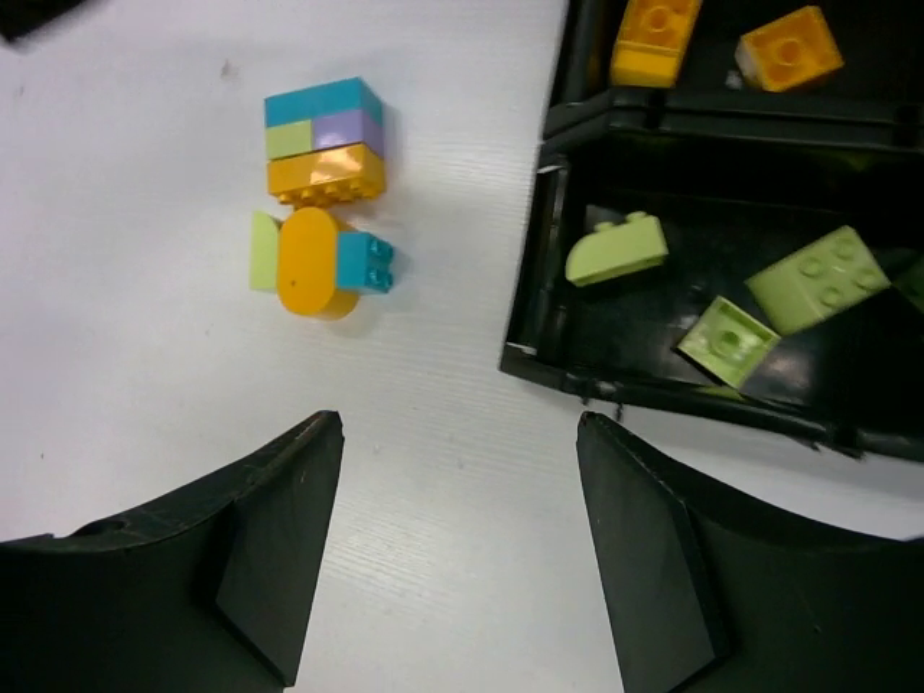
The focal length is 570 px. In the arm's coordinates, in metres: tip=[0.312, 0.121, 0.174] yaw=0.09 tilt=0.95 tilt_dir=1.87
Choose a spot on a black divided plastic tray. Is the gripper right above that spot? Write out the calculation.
Black divided plastic tray: at (533, 290)
Spot straight below the gripper: (549, 401)
Gap right in the picture: about -0.001 m
Gap up in the picture: about 0.055 m
Picture right, in the arm's axes = (cos(yaw), sin(yaw)) = (cos(0.09), sin(0.09)) = (0.996, 0.090)
Picture up, in the arm's axes = (-sin(yaw), cos(yaw)) = (-0.090, 0.996)
Move = gap right * picture right + gap up * picture up = -0.001 * (0.996, 0.090) + 0.055 * (-0.090, 0.996) = (-0.006, 0.055) m
Goal = tip + move = (0.312, 0.121) + (-0.006, 0.055) = (0.306, 0.176) m
Length of the move = sqrt((-0.006)^2 + 0.055^2) = 0.055 m
Lined up (within 0.02 m)? 0.055 >= 0.02, so no
